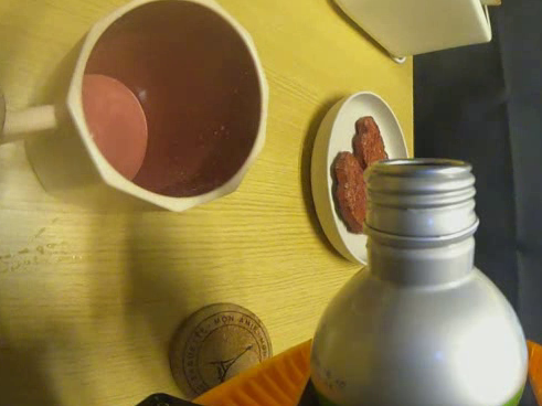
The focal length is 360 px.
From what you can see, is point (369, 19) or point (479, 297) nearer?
point (479, 297)

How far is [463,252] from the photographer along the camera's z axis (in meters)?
0.08

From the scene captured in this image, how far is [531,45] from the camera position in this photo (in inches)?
19.38

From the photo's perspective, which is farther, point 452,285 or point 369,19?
point 369,19

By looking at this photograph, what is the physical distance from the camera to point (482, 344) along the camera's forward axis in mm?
73

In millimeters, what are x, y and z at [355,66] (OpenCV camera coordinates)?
(92, -192, 409)

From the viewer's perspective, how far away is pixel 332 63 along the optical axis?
1.213 feet

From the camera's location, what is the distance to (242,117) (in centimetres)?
13.3

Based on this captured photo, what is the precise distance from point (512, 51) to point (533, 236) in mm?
416

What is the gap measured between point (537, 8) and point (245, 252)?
2.441 ft

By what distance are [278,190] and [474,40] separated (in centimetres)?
35.8

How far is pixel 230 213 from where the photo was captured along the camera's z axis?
250mm

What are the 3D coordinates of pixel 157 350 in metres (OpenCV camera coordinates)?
(-0.075, 0.092, 0.188)

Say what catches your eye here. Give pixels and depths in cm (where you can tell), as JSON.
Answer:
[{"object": "yellow wooden table", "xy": [41, 271]}, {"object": "round cork coaster", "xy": [220, 349], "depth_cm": 21.4}]

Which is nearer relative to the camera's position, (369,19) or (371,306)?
(371,306)

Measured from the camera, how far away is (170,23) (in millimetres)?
115

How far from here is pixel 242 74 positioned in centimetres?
13.1

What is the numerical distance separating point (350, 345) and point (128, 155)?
0.14 meters
